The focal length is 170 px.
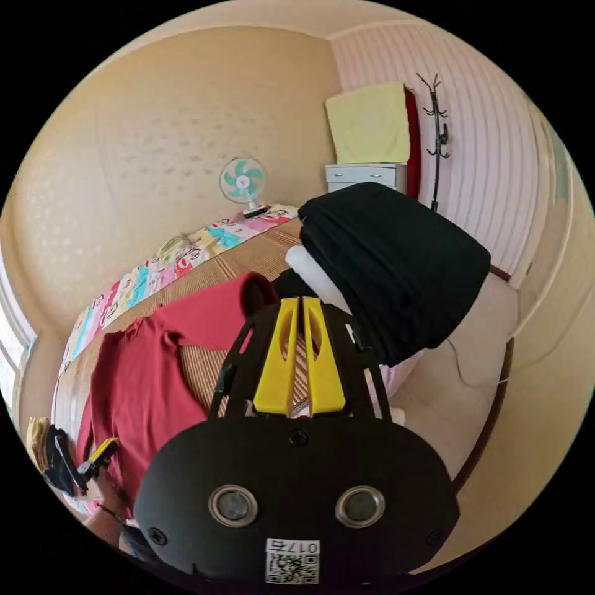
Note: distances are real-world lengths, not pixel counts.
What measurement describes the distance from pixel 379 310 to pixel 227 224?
5.033ft

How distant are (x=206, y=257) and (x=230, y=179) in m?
0.77

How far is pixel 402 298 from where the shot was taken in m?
0.23

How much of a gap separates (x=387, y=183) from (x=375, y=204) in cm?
164.8

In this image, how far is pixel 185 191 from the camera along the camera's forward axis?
1.20 m

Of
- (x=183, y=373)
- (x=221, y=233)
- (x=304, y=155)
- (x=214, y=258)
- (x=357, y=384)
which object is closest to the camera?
(x=357, y=384)

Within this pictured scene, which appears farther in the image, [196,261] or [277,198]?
[277,198]

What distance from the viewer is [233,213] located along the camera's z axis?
62.37 inches

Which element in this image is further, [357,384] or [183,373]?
[183,373]

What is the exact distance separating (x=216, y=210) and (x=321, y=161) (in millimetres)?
1473

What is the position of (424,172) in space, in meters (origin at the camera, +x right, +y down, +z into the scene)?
(1.440, -1.500, 1.341)

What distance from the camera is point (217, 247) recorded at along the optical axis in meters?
1.03

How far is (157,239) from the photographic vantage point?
1248 mm

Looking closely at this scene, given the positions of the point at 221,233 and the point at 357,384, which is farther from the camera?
the point at 221,233

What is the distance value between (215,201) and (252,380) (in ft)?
6.12

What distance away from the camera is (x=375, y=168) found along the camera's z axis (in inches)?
54.44

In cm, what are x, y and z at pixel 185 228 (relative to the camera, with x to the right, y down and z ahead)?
(-108.1, -71.6, 136.7)

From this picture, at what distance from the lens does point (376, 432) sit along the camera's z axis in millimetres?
44

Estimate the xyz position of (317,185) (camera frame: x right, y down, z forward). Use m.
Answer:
(0.238, -1.531, 1.961)

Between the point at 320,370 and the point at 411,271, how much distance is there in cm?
22.1

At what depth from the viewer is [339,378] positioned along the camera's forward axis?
6.9cm

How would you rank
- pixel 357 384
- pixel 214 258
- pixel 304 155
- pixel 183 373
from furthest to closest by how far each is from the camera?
1. pixel 304 155
2. pixel 214 258
3. pixel 183 373
4. pixel 357 384

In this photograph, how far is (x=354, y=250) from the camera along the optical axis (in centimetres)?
27.4
